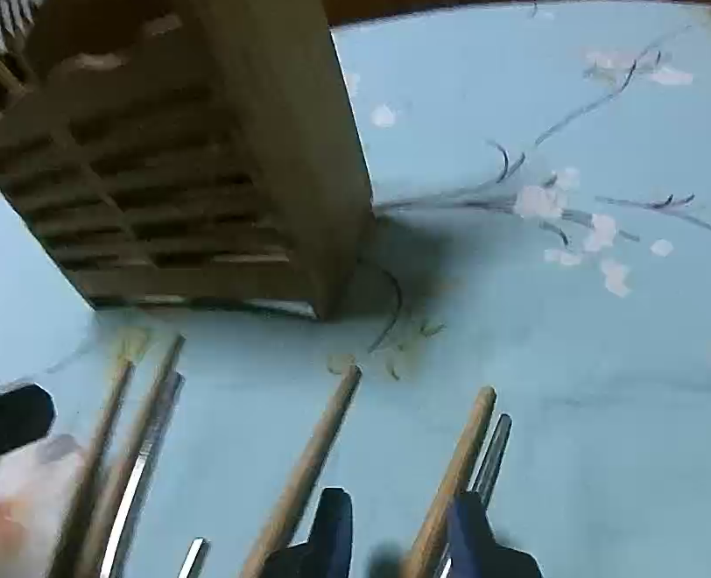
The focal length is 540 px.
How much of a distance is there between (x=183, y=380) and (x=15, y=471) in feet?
0.304

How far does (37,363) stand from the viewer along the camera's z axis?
0.779 feet

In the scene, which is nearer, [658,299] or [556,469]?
[556,469]

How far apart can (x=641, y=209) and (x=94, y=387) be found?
24.0 centimetres

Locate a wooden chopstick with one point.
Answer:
(437,519)

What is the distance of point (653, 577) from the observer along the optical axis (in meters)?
0.103

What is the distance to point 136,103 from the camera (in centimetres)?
15.0

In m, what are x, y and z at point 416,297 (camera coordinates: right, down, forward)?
(0.022, 0.003, 0.194)

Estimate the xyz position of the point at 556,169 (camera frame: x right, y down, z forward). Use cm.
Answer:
(8.8, -5.6, 22.7)

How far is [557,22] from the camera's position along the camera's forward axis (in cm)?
36.6

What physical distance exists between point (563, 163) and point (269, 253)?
0.139 metres

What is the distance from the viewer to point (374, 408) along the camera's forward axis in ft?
0.539

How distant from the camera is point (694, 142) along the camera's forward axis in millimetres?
220

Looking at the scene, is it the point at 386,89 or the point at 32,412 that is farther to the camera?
the point at 386,89

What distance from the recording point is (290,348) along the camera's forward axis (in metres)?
0.193

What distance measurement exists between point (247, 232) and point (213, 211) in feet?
0.046

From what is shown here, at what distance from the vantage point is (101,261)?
223 millimetres

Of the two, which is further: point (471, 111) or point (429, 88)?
point (429, 88)
